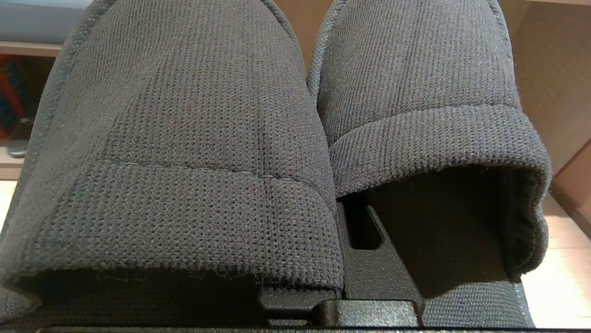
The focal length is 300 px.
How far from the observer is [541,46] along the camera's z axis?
110.9cm

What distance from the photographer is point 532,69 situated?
1146mm

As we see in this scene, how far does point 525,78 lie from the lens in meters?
1.176

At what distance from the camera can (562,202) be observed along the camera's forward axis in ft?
3.350

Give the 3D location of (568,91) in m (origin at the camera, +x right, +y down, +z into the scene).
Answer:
(0.929, -0.253, 1.006)

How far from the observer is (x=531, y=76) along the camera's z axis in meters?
1.149

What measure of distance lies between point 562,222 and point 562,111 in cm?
38.4

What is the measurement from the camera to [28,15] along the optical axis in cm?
63.5

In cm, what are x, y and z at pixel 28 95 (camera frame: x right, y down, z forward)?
(-90.6, -23.7, 99.3)

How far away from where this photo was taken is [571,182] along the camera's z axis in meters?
1.004

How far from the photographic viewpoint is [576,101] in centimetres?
97.8

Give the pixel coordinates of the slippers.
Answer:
[175, 138]
